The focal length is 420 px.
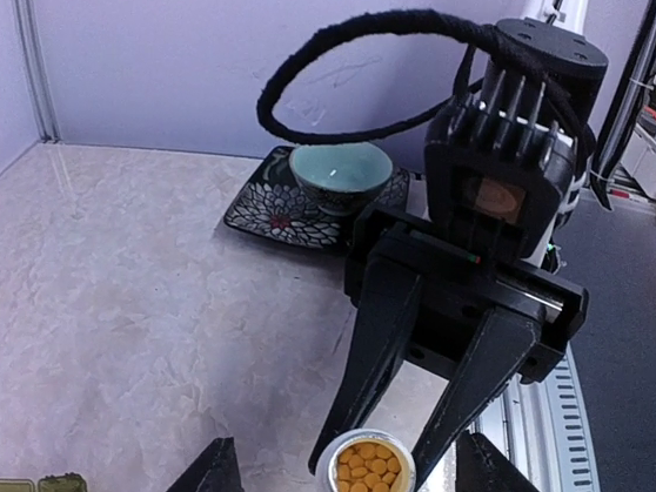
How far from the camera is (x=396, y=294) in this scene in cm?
14.2

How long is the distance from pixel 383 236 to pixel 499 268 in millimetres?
45

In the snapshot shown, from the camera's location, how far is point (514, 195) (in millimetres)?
89

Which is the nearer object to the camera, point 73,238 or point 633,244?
point 73,238

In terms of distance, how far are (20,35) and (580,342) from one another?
96.6 cm

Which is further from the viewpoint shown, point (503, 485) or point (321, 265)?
point (321, 265)

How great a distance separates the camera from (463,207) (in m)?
0.106

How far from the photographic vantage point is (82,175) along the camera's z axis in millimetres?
551

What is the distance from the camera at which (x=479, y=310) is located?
14.0 centimetres

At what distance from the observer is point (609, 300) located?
0.419 meters

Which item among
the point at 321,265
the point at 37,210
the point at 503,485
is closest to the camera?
the point at 503,485

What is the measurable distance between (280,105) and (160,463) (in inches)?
20.79

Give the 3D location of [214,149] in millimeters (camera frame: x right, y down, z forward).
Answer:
(-199, -168, 696)

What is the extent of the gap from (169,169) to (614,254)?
645 millimetres

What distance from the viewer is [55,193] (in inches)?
20.35

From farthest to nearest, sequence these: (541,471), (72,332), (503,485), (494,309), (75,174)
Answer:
1. (75,174)
2. (72,332)
3. (541,471)
4. (494,309)
5. (503,485)

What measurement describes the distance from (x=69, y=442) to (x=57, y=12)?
0.681 metres

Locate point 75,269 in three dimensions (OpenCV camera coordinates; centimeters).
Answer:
(-28.5, 2.6, 41.1)

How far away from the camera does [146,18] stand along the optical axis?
545mm

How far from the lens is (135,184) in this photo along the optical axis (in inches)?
21.06

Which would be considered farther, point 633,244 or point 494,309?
point 633,244

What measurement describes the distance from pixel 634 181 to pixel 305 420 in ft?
2.467

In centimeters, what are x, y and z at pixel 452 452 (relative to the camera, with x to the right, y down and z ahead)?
(9.7, 16.3, 29.0)
